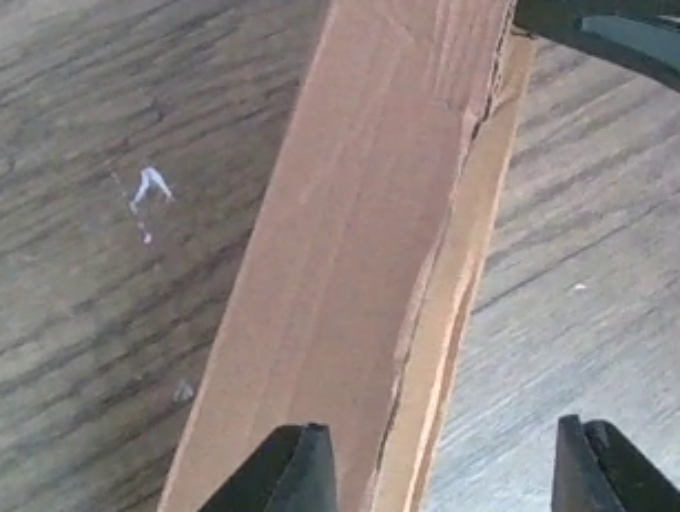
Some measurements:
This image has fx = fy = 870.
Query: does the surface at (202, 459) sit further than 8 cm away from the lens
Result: yes
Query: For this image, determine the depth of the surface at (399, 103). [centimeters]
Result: approximately 17.3 cm
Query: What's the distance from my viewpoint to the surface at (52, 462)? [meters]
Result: approximately 0.263 m
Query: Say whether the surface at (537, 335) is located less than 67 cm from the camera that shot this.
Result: yes
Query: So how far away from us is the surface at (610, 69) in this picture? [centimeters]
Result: approximately 30.6 cm
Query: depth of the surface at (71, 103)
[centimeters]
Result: approximately 27.3 cm
